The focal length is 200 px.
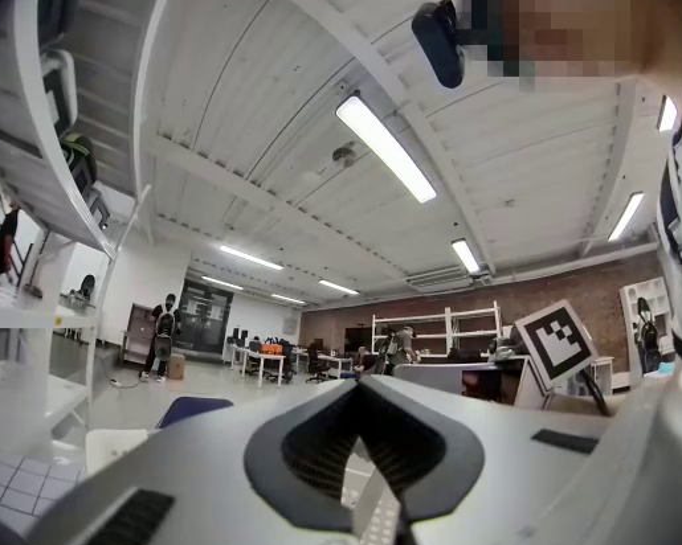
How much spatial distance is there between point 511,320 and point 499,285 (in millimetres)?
760

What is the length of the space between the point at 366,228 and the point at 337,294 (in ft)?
7.012

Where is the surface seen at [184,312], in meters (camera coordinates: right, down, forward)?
(-3.668, 0.901, 3.972)

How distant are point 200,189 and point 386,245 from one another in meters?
2.916

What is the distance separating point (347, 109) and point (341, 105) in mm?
49

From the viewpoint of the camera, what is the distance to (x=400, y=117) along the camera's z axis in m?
1.253

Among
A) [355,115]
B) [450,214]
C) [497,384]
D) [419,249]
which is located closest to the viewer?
[497,384]

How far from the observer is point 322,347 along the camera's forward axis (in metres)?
4.431

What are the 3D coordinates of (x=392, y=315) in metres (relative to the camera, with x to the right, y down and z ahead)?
(1.167, 0.970, 4.359)

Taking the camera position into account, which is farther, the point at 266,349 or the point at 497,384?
the point at 266,349

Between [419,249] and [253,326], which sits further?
[253,326]

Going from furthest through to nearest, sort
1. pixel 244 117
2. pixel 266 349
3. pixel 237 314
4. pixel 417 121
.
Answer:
pixel 237 314
pixel 266 349
pixel 244 117
pixel 417 121

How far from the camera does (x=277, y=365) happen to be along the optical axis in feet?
13.248

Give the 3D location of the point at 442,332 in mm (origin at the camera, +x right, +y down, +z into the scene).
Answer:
(2062, 1209, 3663)

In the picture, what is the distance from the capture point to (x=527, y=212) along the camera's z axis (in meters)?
2.021

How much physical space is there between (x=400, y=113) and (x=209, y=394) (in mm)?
3998

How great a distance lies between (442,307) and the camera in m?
3.839

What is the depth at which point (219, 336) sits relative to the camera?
4.152 m

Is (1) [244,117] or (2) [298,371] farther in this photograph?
(2) [298,371]

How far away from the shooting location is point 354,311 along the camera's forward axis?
15.723 feet

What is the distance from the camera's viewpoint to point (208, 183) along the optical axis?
2.187m

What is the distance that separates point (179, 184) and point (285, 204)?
4.927 feet

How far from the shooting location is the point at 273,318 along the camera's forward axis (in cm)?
444.8
